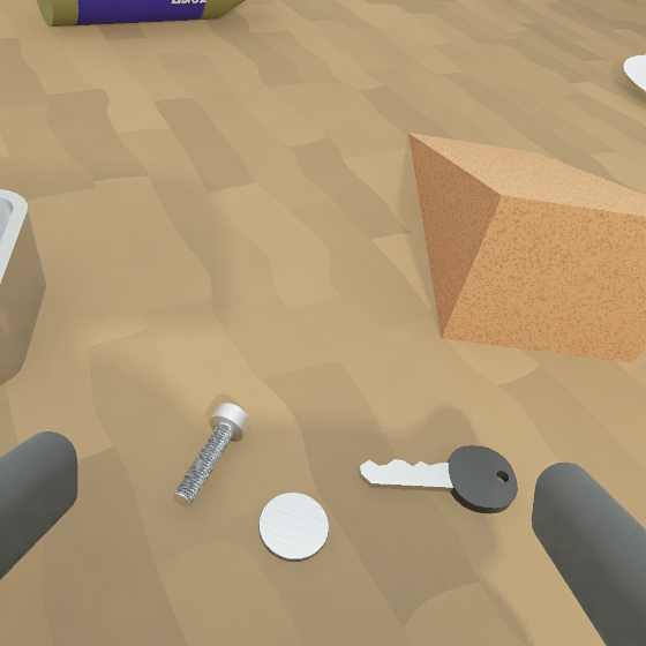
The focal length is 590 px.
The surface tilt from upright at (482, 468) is 90°.
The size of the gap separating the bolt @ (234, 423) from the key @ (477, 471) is 3.6 centimetres.
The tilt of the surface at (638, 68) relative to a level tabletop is 26°.
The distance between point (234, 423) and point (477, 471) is 7.6 centimetres.
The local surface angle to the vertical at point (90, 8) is 24°.
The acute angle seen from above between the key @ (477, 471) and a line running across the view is 2°.
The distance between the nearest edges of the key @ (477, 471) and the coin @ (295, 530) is 1.6 centimetres.
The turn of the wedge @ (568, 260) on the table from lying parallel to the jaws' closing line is 88°.
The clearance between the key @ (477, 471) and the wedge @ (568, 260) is 5.1 centimetres.
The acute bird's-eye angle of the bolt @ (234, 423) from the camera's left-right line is 69°.
